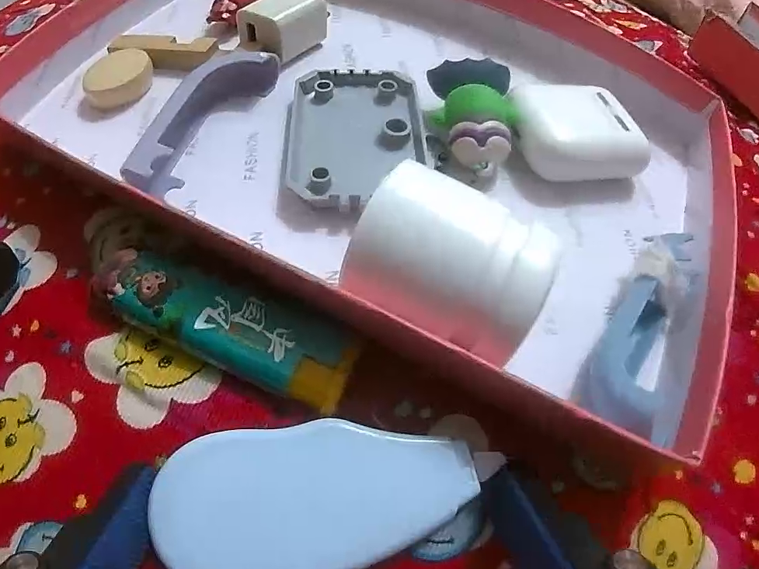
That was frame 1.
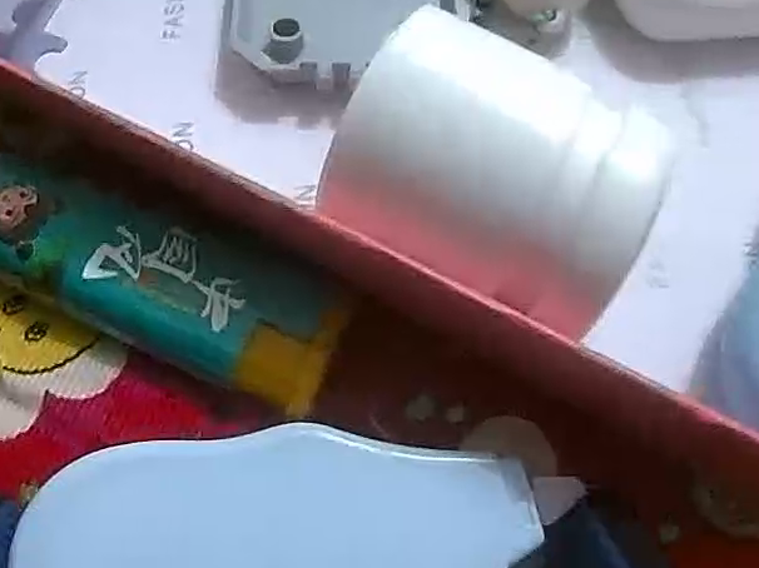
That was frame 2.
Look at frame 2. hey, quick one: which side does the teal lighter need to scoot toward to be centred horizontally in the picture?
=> right
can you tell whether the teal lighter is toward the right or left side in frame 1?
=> left
